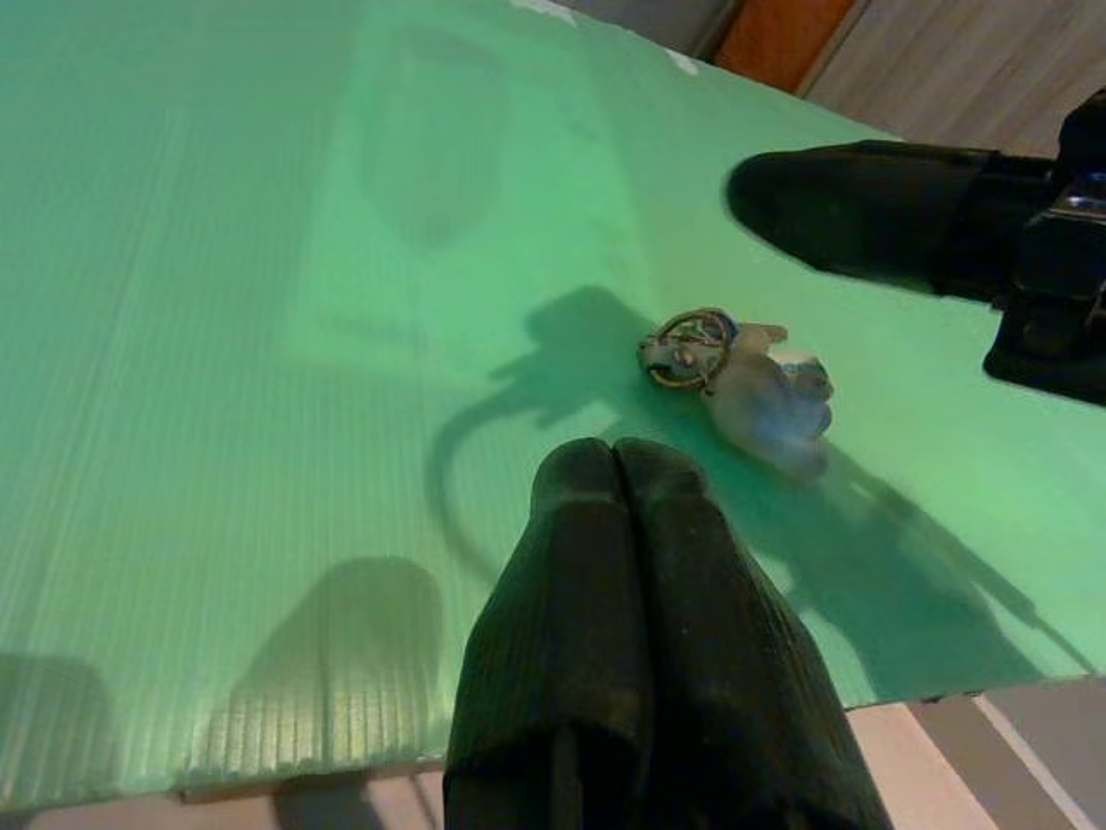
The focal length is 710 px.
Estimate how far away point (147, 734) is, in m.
0.118
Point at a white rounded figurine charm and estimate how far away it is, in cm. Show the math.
Pixel: (766, 398)
Opposite edges: (675, 318), (820, 436)
Size in the image = √((820 - 675)² + (436 - 318)²) = 187 px
Physical size ≈ 6.0 cm
Depth = focal length · physical size / size in the image = 710 · 6.0 / 187 = 22.8 cm
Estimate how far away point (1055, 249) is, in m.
0.128
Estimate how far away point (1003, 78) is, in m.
0.805
